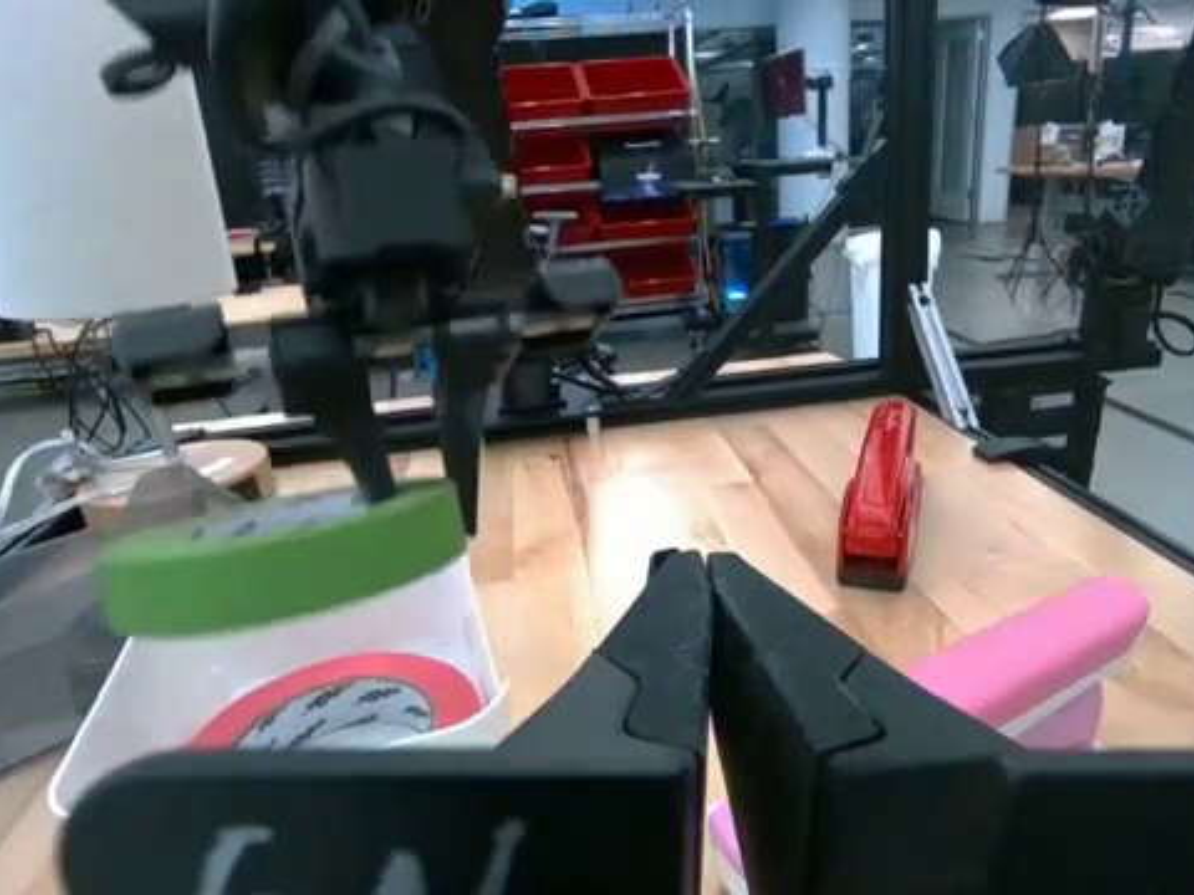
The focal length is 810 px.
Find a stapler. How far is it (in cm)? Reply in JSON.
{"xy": [881, 505], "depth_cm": 46.3}
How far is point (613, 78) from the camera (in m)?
3.912
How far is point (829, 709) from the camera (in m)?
0.064
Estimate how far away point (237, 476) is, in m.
0.623
